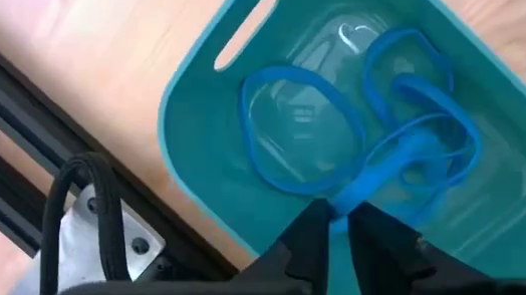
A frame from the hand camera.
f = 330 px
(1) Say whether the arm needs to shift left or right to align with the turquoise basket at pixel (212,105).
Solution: The answer is left.
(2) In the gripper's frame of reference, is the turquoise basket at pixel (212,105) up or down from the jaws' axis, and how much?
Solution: Move 0.031 meters up.
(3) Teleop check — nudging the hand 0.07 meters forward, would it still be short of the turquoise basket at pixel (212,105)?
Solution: No
